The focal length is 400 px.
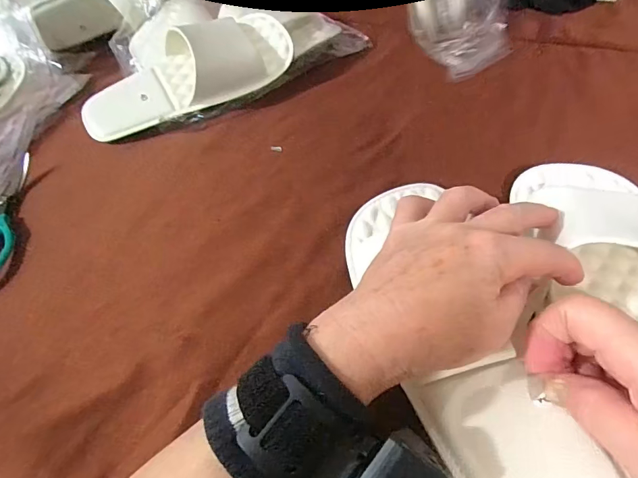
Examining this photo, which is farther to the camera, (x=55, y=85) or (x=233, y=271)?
(x=55, y=85)

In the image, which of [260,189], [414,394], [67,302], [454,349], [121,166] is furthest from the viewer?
[121,166]

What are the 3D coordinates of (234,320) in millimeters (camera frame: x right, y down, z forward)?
(-58, 56, 278)

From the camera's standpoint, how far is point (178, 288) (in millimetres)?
302

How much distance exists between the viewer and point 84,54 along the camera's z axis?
1.778ft

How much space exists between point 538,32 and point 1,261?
0.622m

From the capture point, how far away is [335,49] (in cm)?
48.2

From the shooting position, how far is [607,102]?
1.333 feet

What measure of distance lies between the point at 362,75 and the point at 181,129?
8.28 inches

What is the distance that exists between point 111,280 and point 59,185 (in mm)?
142

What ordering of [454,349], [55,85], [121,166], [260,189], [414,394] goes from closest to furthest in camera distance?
1. [454,349]
2. [414,394]
3. [260,189]
4. [121,166]
5. [55,85]

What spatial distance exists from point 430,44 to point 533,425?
0.392 metres

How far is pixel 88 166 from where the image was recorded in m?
0.404

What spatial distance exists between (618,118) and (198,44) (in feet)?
1.341

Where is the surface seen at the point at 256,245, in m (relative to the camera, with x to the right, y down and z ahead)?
(-0.050, 0.005, 0.324)

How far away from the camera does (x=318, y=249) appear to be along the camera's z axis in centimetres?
31.3

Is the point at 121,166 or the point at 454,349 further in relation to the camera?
the point at 121,166

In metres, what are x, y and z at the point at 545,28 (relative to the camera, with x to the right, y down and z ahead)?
(0.284, -0.264, 0.512)

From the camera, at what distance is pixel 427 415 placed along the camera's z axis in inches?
8.63

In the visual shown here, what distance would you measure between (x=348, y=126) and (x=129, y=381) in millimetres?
299

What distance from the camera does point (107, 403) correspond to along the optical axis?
248 mm

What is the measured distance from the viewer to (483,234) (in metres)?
0.199

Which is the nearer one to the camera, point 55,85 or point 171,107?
point 171,107
